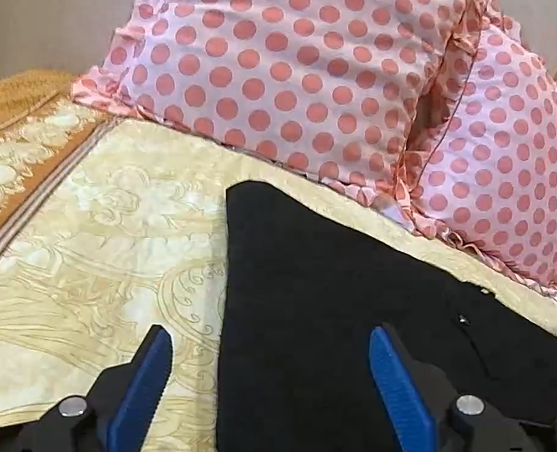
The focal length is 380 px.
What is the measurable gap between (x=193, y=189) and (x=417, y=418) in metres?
0.314

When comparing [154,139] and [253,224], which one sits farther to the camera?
[154,139]

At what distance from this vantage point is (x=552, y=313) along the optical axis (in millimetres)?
512

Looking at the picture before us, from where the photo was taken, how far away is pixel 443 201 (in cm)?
55.7

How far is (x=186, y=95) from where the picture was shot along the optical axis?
0.460m

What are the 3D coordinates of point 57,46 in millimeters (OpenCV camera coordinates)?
(-383, -318, 522)

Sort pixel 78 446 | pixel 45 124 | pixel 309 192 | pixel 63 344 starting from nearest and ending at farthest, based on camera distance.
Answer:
1. pixel 78 446
2. pixel 63 344
3. pixel 45 124
4. pixel 309 192

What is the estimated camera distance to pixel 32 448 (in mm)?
53

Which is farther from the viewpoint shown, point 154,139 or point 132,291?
point 154,139

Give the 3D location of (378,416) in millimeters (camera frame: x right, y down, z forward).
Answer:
(55, 104, 183)

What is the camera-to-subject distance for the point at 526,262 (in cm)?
56.8

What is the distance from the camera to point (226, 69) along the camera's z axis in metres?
0.453

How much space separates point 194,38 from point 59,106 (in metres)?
0.194

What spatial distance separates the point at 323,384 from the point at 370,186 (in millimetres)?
382

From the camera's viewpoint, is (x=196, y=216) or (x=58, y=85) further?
(x=58, y=85)

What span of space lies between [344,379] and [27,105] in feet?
1.471

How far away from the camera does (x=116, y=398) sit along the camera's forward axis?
0.074 meters

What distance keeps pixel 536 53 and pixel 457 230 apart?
0.435 m

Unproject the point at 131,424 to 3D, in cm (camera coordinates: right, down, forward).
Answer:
(-3.3, 4.5, 7.2)

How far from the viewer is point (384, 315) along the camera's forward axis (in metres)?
0.261

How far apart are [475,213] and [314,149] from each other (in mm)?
282

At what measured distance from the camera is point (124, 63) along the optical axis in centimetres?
48.4

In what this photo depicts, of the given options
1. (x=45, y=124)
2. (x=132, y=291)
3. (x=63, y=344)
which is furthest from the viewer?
(x=45, y=124)
